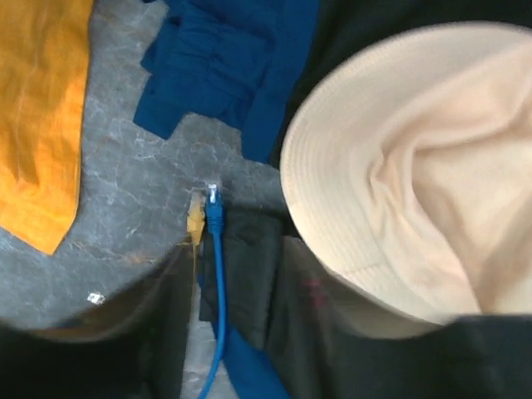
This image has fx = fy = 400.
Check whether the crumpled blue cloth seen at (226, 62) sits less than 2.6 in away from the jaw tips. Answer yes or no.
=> no
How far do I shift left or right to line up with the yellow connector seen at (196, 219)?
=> 3.5 cm to the left
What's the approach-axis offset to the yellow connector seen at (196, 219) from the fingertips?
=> 11.0 cm
